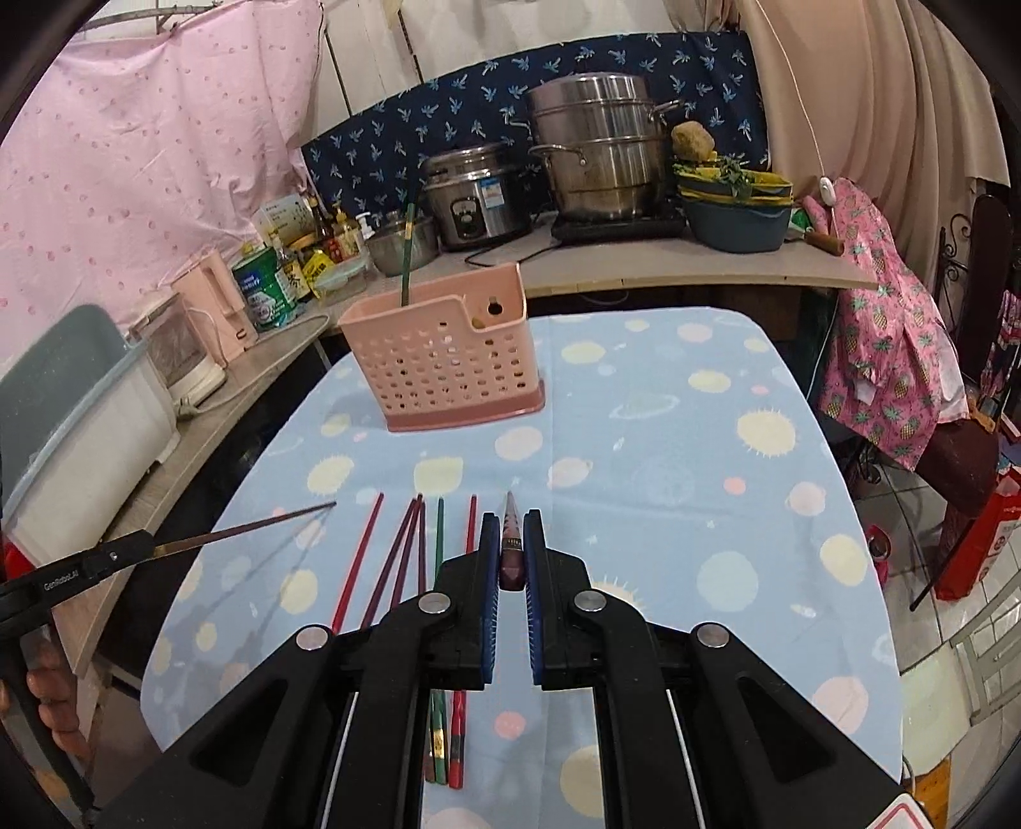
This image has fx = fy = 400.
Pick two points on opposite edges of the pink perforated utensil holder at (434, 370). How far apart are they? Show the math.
Actual size ≈ 16.0 cm
Opposite edges: (426, 283), (456, 426)
Size in pixels = sqrt((456 - 426)^2 + (426 - 283)^2) = 146 px
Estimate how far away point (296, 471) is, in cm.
43.1
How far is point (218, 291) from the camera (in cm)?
63.9
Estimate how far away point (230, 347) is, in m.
0.71
